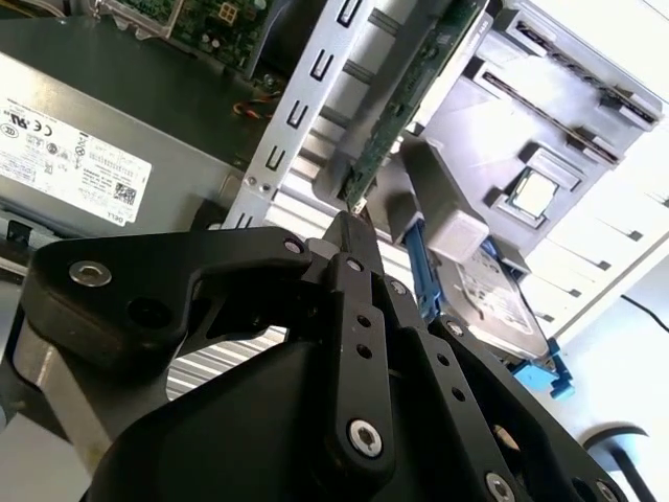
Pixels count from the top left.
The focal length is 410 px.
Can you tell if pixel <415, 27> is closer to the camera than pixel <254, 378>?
no
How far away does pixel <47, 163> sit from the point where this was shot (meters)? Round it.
0.20 m
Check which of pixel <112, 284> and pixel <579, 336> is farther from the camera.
pixel <579, 336>
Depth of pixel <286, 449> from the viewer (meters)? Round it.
0.06 m
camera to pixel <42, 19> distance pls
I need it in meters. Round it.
0.23 m
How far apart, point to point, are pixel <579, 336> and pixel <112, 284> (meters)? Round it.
1.80 m
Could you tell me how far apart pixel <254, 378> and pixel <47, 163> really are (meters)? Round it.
0.20 m
